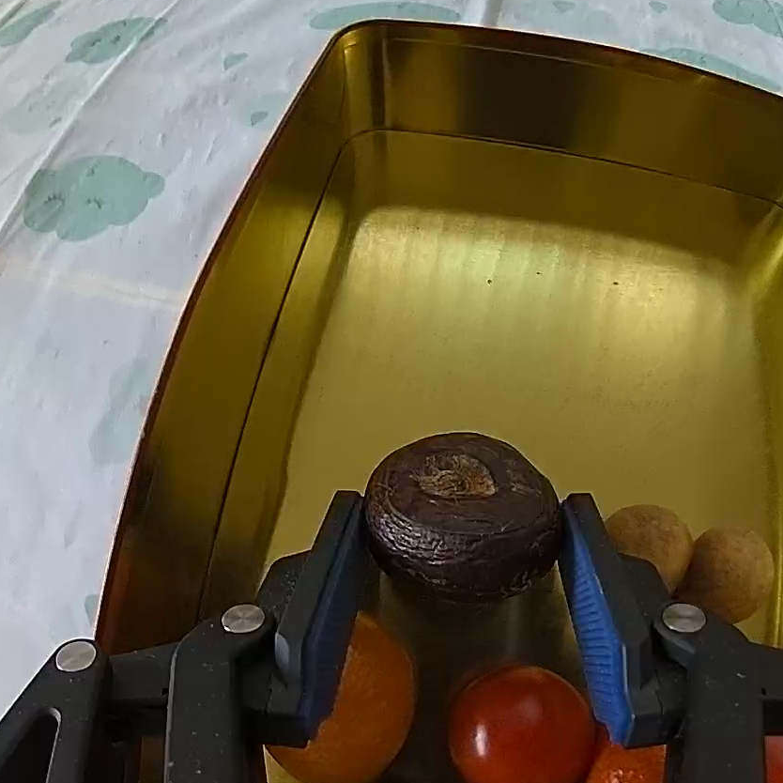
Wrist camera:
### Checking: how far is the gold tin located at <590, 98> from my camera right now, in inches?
6.7

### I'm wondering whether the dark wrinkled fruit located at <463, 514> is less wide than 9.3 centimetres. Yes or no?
Yes

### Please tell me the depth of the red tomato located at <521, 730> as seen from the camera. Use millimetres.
96

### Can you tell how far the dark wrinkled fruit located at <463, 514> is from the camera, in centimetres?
10.9

